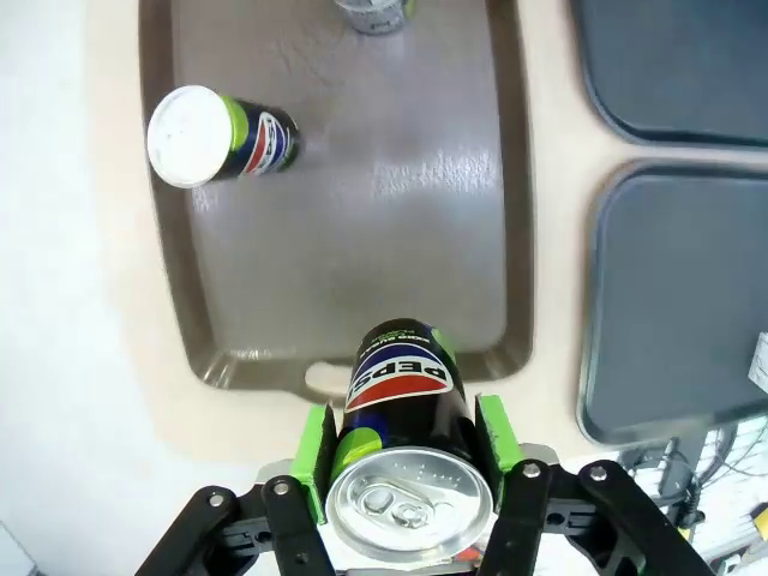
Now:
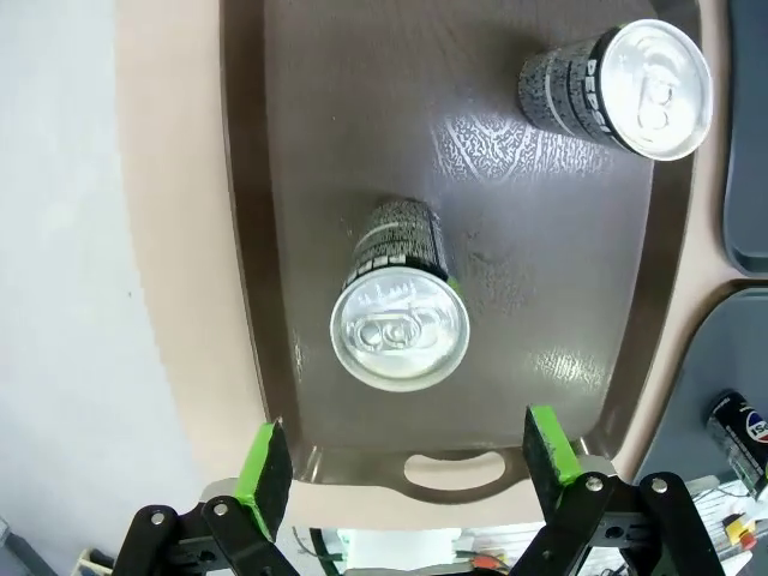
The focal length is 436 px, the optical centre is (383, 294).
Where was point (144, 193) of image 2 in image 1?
[99, 142]
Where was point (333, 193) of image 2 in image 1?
hidden
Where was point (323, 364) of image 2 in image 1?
[225, 267]
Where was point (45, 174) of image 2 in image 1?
[37, 143]
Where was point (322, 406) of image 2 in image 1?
[229, 313]
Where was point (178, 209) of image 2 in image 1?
[120, 150]
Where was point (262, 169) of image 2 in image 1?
hidden
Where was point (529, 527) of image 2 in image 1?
hidden
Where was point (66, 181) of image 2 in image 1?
[51, 145]
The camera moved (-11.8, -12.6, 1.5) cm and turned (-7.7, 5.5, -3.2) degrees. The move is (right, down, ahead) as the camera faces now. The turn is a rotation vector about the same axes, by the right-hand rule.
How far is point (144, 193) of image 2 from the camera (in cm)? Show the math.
In image 1: (99, 142)
Lens distortion: too large to triangulate
Depth ≈ 26.1 cm
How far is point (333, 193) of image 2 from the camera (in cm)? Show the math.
In image 1: hidden, so can't triangulate
Depth ≈ 25.9 cm
